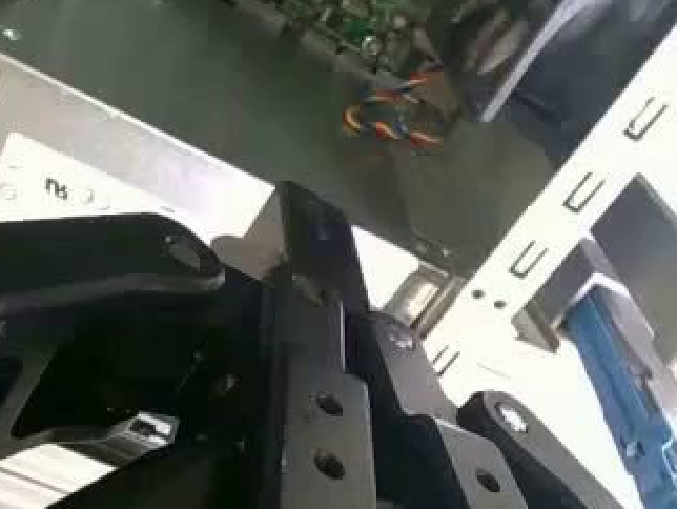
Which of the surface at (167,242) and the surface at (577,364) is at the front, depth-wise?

the surface at (167,242)

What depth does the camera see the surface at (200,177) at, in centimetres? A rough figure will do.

around 22 centimeters

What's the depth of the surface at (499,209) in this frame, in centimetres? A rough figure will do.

around 23 centimeters

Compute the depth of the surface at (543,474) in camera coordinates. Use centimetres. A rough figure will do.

around 11 centimeters

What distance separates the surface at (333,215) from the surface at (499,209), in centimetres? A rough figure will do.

around 9 centimeters

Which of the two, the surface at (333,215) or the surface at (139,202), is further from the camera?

the surface at (139,202)

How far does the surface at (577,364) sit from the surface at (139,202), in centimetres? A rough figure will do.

around 31 centimeters

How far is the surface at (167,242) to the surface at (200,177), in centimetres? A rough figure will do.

around 11 centimeters

